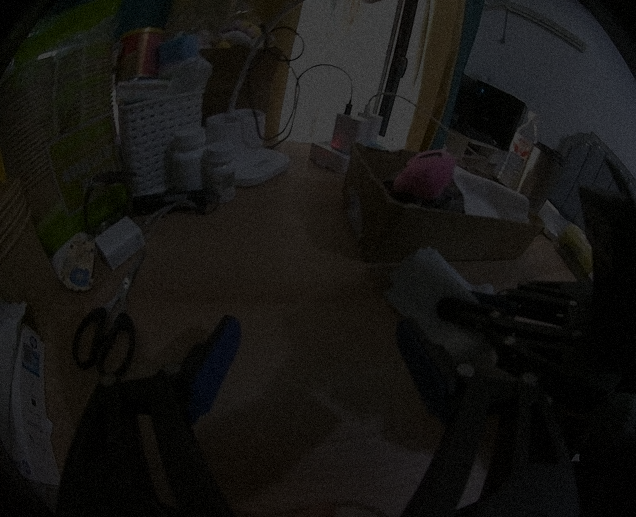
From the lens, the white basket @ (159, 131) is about 7.6 inches away.
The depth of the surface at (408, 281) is 6.9 inches.
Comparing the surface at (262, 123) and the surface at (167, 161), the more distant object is the surface at (262, 123).
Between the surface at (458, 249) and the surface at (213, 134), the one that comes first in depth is the surface at (458, 249).
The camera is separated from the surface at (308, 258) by 8.2 inches.
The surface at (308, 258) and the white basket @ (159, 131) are 8.1 inches apart.
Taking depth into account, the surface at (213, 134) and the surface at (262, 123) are 3.0 inches apart.
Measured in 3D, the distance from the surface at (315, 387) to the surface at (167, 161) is 10.4 inches.
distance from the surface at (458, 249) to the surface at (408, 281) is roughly 3.3 inches
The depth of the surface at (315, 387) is 5.2 inches.
